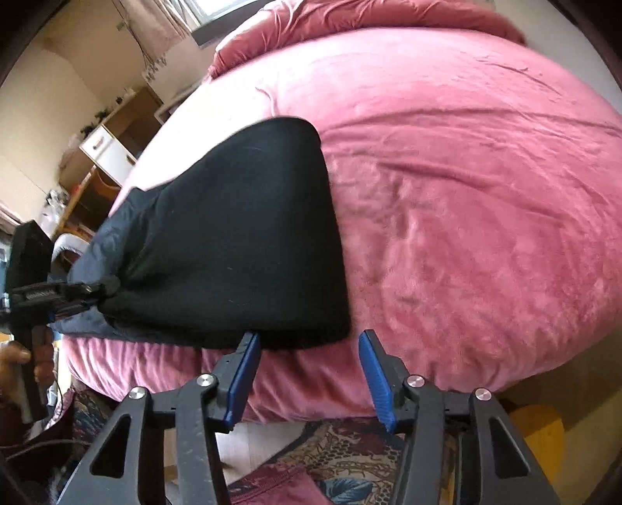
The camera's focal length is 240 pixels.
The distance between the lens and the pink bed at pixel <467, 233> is 13.4cm.
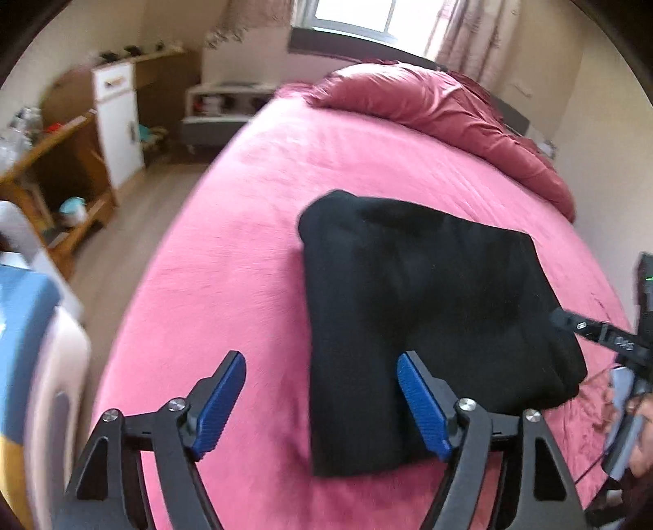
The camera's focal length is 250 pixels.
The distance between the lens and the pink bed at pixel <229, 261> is 25.3cm.
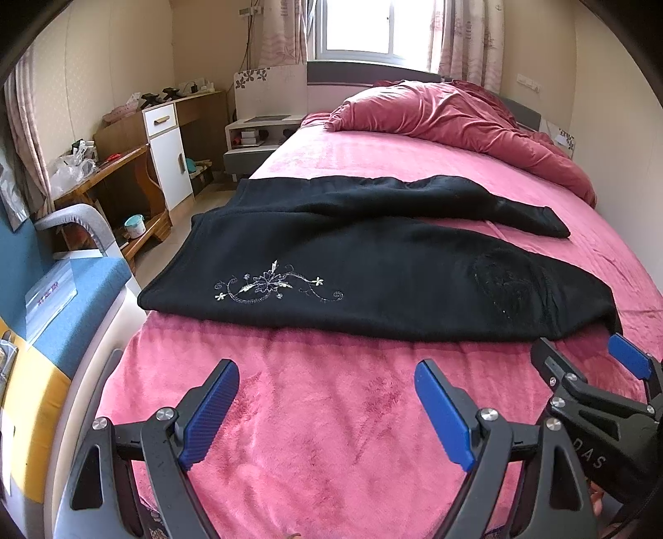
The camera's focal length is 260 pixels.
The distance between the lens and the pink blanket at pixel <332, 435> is 19.3cm.
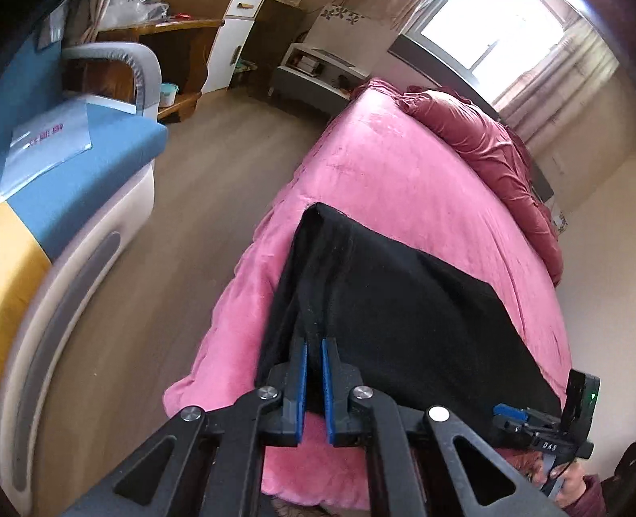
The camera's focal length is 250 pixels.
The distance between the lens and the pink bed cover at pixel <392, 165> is 48.1cm.
